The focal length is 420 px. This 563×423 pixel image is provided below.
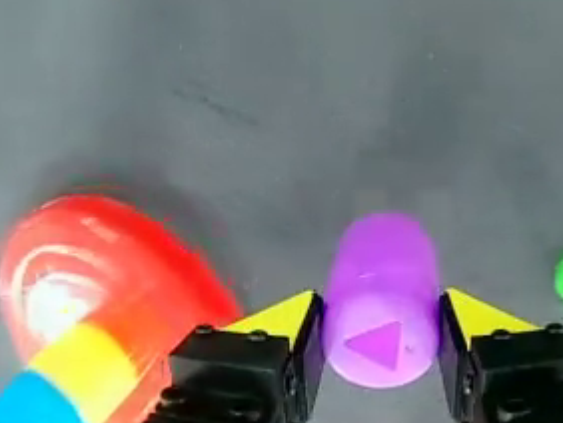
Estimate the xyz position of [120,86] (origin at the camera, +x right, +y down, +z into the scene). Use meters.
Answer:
(-0.082, -0.056, 0.191)

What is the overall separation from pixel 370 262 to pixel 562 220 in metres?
0.110

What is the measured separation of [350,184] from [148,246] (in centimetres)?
10.0

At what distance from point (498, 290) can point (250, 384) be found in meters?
0.141

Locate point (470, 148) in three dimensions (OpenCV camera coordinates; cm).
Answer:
(7.7, -2.5, 16.0)

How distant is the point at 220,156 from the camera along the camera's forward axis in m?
0.188

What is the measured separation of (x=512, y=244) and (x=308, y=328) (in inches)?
4.57

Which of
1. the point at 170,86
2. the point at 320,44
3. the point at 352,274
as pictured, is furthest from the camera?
the point at 170,86

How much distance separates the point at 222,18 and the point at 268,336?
135 millimetres

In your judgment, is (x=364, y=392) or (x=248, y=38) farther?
(x=364, y=392)

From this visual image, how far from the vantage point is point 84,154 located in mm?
208

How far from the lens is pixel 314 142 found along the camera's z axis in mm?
175

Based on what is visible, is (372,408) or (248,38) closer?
(248,38)

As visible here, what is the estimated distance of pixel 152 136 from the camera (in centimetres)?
19.4

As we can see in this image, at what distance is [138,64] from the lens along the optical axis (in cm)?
18.6

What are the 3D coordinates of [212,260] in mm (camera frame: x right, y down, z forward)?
(-34, 24, 204)

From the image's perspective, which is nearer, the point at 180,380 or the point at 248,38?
the point at 180,380

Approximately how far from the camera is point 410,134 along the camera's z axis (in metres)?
0.164

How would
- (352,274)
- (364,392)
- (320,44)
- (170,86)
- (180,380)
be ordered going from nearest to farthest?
(180,380), (352,274), (320,44), (170,86), (364,392)

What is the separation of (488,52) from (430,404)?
0.180 metres

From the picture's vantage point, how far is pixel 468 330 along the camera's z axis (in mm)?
87

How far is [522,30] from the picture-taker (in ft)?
0.456

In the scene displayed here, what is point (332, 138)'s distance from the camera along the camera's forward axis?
173 millimetres
